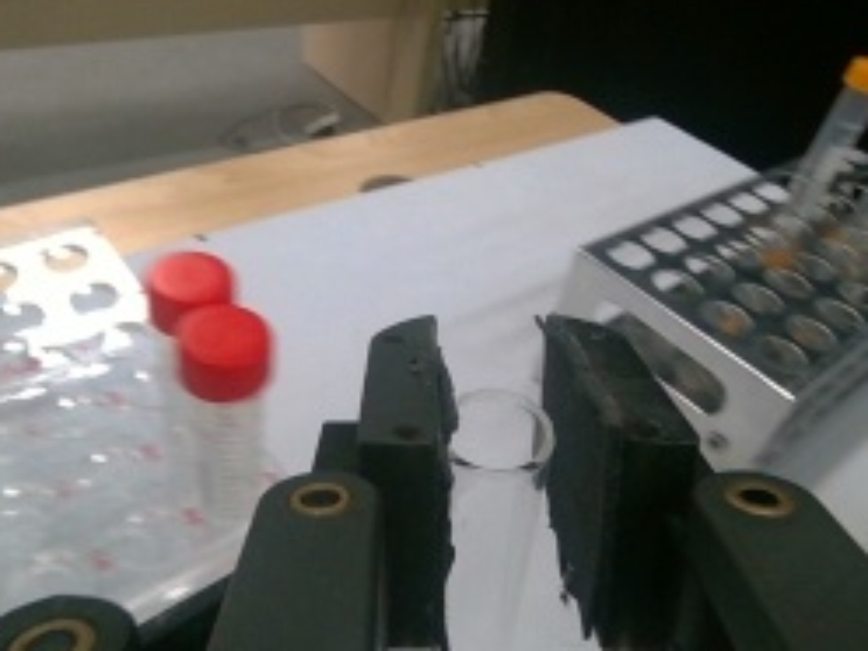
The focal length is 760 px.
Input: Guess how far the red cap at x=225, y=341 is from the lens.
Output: I'd say 16.0 cm.
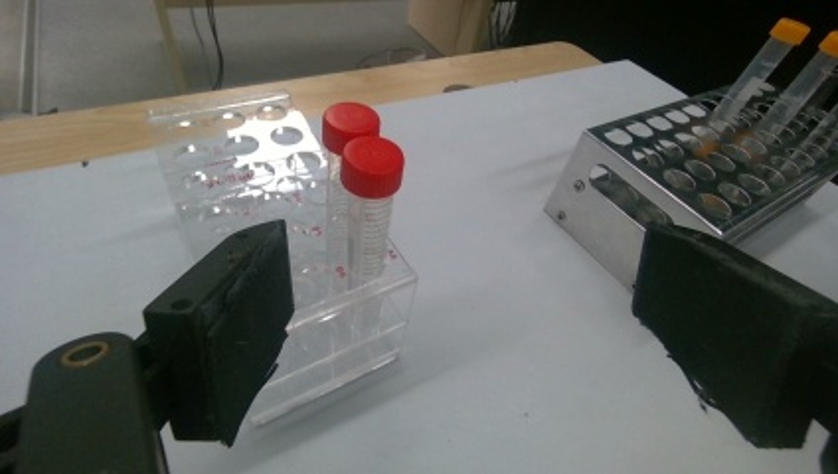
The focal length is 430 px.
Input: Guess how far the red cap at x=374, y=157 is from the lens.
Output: I'd say 13.9 cm.
